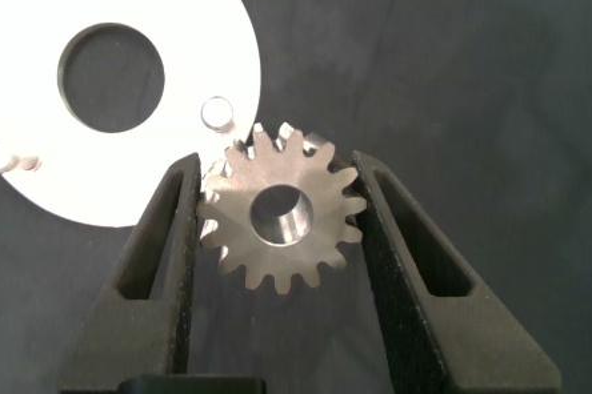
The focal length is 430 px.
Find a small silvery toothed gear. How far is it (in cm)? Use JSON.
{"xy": [264, 228], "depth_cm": 11.1}
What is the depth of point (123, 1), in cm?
19.6
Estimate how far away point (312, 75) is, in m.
0.203
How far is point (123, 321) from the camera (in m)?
0.071
